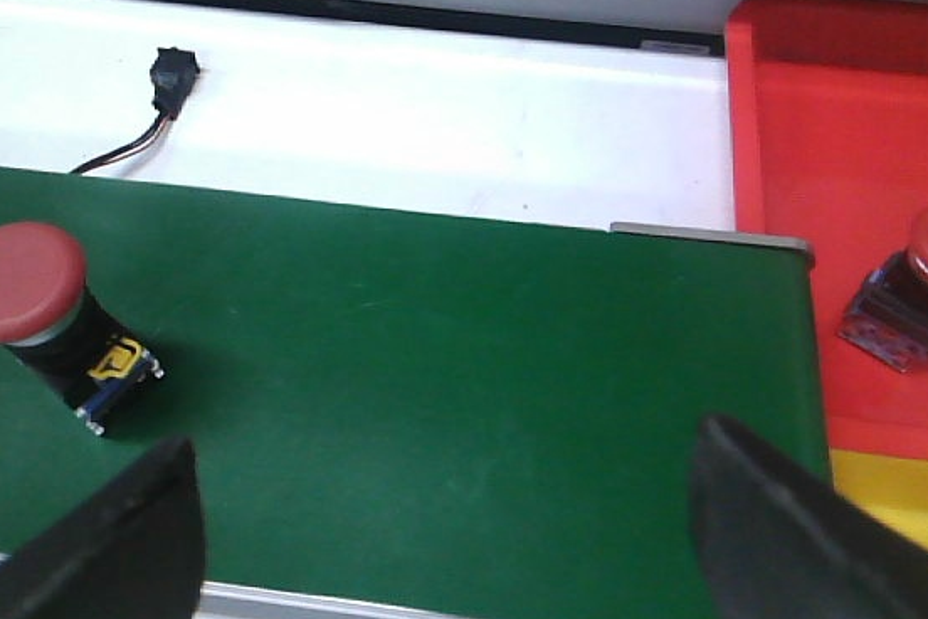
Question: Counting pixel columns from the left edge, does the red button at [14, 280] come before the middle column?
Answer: Yes.

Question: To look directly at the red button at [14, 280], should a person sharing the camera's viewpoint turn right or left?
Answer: Left.

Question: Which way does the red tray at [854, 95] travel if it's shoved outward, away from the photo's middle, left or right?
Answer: Right.

